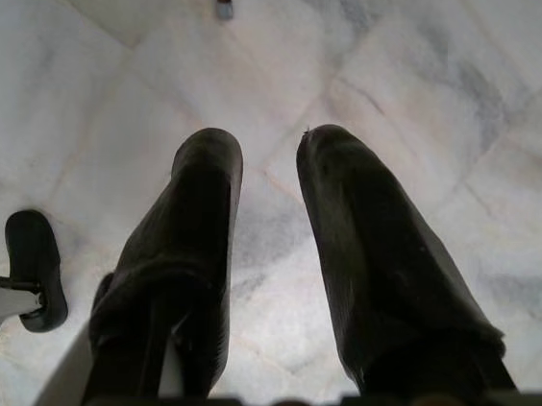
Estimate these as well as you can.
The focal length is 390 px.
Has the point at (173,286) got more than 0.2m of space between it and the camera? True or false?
false
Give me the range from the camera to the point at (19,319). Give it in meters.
approximately 0.609m
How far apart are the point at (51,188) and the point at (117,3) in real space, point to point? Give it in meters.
approximately 0.302m
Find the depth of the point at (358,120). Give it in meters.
approximately 0.628m
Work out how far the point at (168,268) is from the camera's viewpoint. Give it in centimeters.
approximately 10.2cm
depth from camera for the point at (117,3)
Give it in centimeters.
approximately 57.6cm
